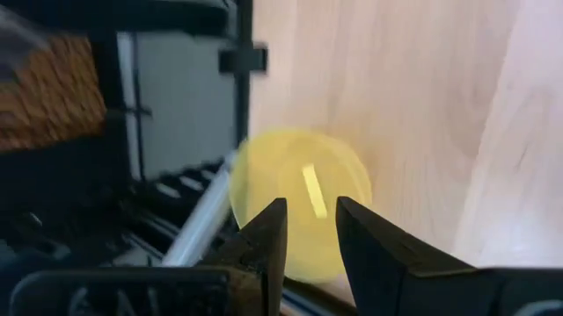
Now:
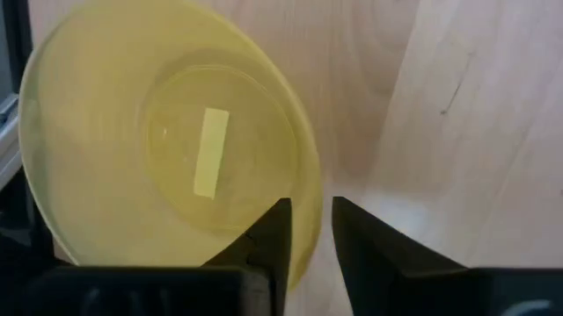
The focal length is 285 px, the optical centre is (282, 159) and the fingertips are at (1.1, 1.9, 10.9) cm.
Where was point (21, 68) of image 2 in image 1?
[238, 140]
